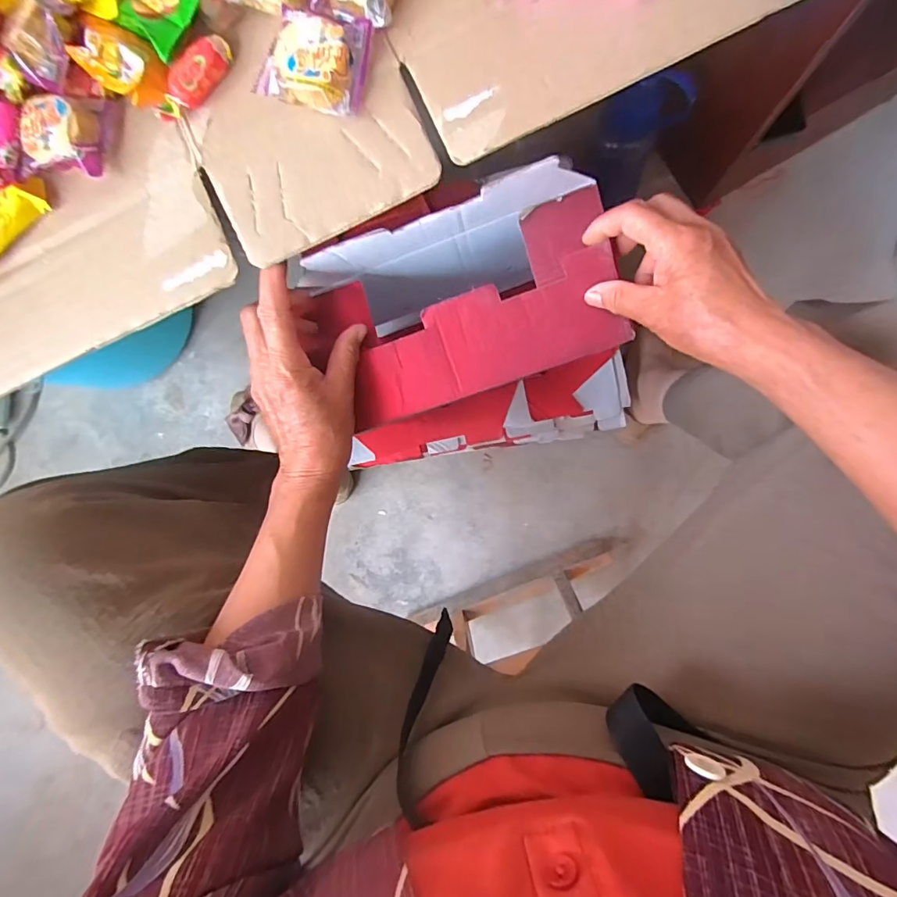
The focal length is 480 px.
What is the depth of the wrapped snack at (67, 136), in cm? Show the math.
Edges: (19, 135), (105, 135)
Physical span: about 5.4 cm
Span in pixels = 105 - 19 = 86 px
Distance from the camera = focal length * physical span / span in pixels = 480 * 5.4 / 86 = 30.1 cm
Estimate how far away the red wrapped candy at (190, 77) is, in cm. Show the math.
Edges: (225, 39), (160, 116)
Physical span: about 6.2 cm
Span in pixels = sqrt((225 - 160)^2 + (116 - 39)^2) = 101 px
Distance from the camera = focal length * physical span / span in pixels = 480 * 6.2 / 101 = 29.5 cm
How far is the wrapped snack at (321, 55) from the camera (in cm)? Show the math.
Edges: (268, 52), (367, 74)
Physical span: about 6.1 cm
Span in pixels = sqrt((367 - 268)^2 + (74 - 52)^2) = 101 px
Distance from the camera = focal length * physical span / span in pixels = 480 * 6.1 / 101 = 29.0 cm
